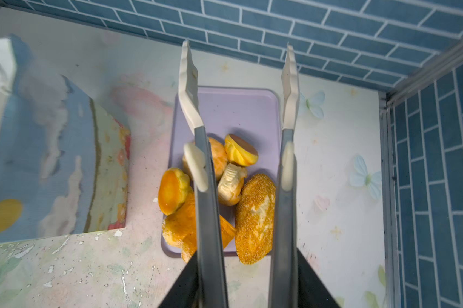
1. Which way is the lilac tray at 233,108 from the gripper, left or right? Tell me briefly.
Should be left.
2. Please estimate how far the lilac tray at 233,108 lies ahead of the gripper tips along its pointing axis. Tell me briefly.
Something like 0.427 m.
